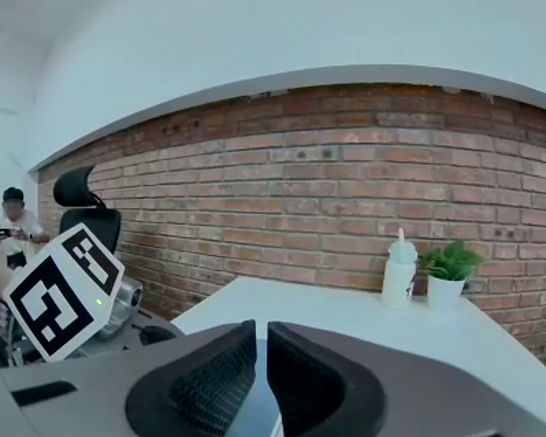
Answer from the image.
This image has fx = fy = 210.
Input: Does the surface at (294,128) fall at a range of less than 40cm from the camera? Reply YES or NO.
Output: NO
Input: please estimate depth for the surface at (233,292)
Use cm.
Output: 65
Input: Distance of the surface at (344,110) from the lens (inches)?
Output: 26
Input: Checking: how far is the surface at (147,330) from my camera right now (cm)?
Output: 16
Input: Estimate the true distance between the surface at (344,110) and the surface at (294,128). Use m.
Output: 0.19
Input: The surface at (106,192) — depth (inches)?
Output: 42
